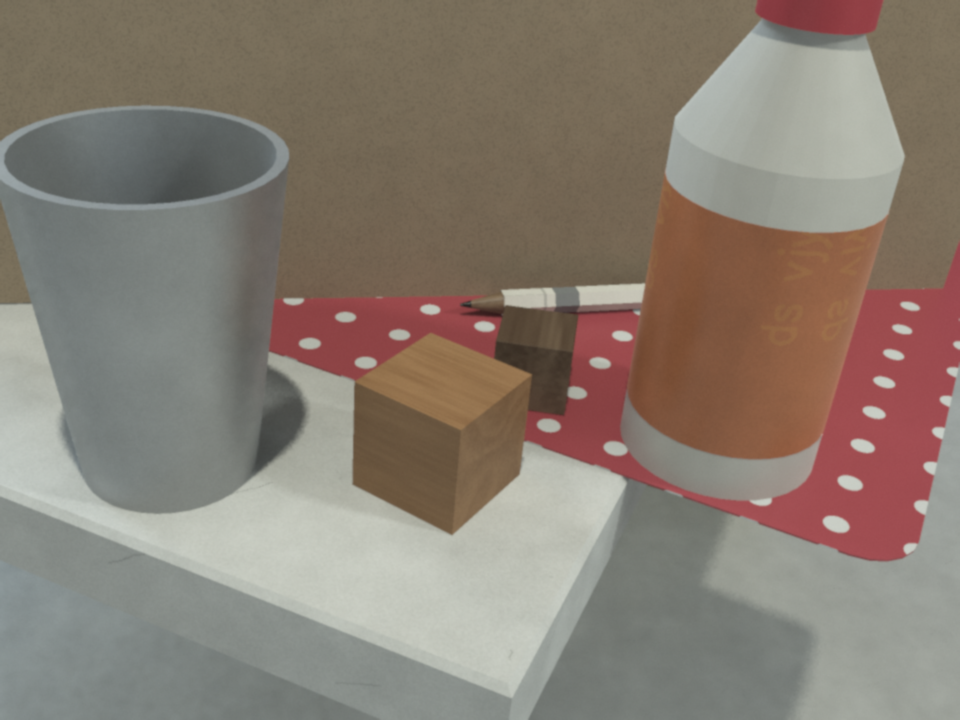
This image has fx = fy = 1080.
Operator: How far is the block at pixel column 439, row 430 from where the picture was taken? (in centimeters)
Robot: From where the picture was taken, the block at pixel column 439, row 430 is about 27.8 cm away.
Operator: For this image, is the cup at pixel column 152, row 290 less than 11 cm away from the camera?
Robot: No
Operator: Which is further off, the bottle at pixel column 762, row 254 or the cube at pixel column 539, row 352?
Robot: Of the bottle at pixel column 762, row 254 and the cube at pixel column 539, row 352, the one farther from the camera is the cube.
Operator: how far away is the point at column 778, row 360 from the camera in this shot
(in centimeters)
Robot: From where the picture was taken, the point at column 778, row 360 is about 28.9 cm away.
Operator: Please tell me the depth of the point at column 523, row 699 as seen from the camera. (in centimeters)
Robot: The distance between the lens and the point at column 523, row 699 is 26.2 cm.
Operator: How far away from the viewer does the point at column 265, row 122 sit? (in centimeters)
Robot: The estimated depth of the point at column 265, row 122 from the camera is 36.0 cm.
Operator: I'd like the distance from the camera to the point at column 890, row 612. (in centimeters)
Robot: The point at column 890, row 612 lies at roughly 129.3 cm from the camera.
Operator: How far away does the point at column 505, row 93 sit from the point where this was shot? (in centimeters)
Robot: Looking through the camera, the point at column 505, row 93 is about 37.0 cm away.
